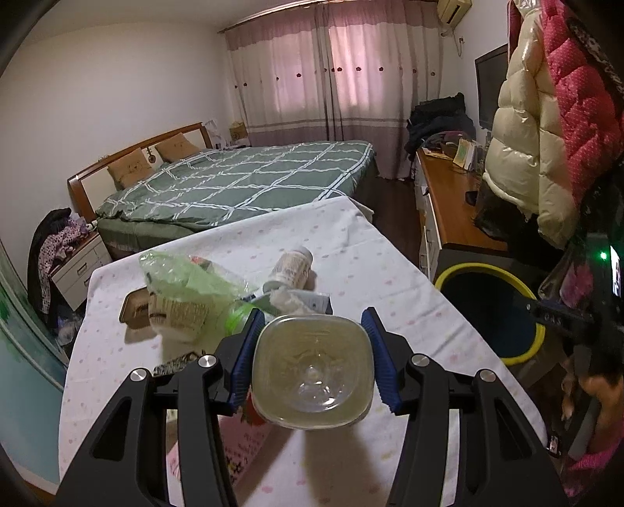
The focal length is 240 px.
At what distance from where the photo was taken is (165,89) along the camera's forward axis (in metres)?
1.937

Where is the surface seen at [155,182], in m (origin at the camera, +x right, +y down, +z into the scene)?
(-1.360, -0.659, 1.723)

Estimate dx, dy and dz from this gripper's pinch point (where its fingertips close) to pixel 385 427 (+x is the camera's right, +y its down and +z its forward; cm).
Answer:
(7.0, 12.3, 4.2)

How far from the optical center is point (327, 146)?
6.635ft

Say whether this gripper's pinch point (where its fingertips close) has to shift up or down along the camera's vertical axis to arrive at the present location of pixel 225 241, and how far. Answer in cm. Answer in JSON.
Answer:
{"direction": "up", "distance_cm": 6.4}

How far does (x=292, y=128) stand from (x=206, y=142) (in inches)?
46.58

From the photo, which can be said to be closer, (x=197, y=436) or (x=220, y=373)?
(x=197, y=436)

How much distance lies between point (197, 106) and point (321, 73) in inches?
65.94

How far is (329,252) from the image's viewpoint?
396mm

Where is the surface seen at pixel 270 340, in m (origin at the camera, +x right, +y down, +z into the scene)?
(-0.016, 0.034, 0.093)

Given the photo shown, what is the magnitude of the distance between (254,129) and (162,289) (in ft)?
11.455

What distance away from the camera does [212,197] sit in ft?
4.055

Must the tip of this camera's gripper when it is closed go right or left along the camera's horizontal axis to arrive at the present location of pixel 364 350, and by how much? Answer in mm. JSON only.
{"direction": "right", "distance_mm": 22}

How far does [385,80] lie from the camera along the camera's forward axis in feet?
7.151

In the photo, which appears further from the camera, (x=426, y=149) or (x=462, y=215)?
(x=426, y=149)

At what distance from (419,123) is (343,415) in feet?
9.026

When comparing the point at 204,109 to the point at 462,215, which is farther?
the point at 204,109

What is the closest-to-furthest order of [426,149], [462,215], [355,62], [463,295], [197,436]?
[197,436]
[463,295]
[462,215]
[426,149]
[355,62]

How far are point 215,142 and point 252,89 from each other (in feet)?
3.088

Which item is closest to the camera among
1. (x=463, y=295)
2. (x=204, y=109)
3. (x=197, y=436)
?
(x=197, y=436)

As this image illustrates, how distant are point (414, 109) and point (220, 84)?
8.913 ft

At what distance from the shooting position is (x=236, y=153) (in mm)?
2323

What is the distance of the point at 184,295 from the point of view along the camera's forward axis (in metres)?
0.216

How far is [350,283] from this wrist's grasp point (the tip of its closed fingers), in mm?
212

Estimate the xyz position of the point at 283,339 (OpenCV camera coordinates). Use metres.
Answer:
(-0.011, 0.034, 0.095)

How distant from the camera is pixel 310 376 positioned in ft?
0.283

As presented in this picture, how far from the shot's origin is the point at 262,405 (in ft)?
0.253
